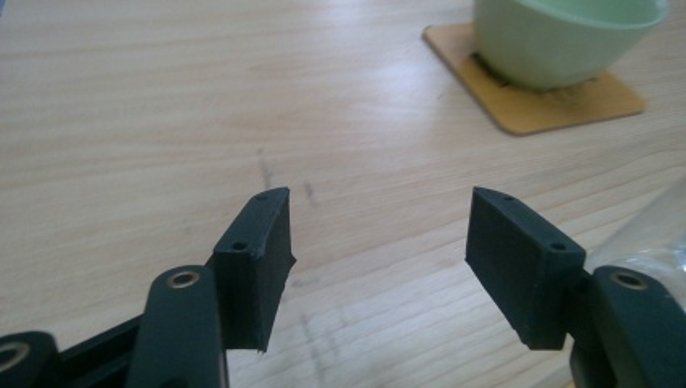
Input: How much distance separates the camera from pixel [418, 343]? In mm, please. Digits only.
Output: 149
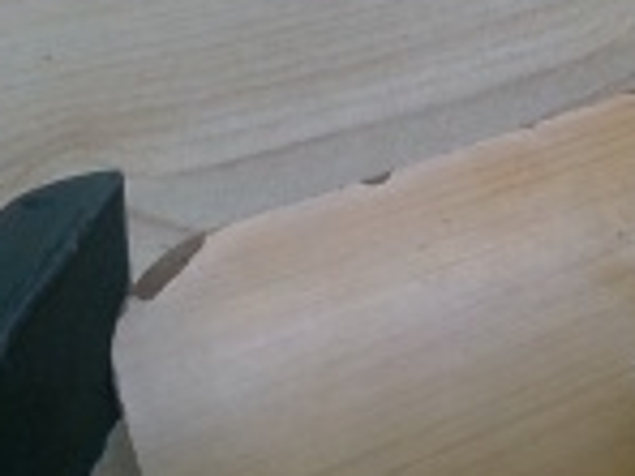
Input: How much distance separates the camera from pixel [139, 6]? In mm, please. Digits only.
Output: 136
